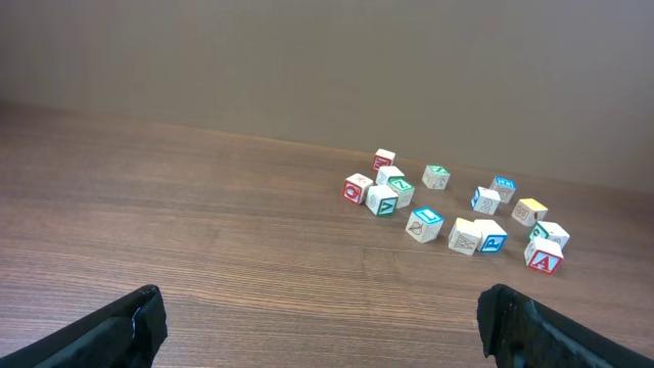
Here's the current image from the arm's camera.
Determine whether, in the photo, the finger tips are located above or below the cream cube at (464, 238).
Below.

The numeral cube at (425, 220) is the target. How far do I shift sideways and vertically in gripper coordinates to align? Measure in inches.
4.7 inches right, 5.7 inches down.

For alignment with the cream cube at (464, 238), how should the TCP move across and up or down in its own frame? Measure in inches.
6.5 inches right, 6.4 inches down.

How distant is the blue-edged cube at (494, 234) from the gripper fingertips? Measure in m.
0.372 meters.

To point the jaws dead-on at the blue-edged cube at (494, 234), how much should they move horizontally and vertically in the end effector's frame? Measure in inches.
8.0 inches right, 6.3 inches down.

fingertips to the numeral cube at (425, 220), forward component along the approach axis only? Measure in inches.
10.8 inches.

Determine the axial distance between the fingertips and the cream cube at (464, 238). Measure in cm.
26.0 centimeters.

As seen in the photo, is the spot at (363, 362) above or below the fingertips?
Below.

